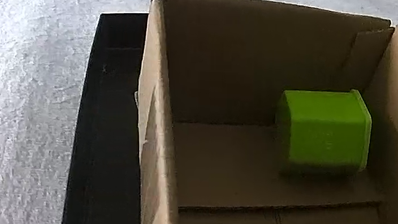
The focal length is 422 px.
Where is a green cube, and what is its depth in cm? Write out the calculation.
Pixel: (325, 135)
Edges: (323, 91), (323, 174)
Apparent size = 174 − 91 = 83 px
Actual size ≈ 4.4 cm
Depth = focal length × actual size / apparent size = 422 × 4.4 / 83 = 22.4 cm
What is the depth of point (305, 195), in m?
0.21
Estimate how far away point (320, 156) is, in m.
0.21
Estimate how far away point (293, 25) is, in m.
0.20
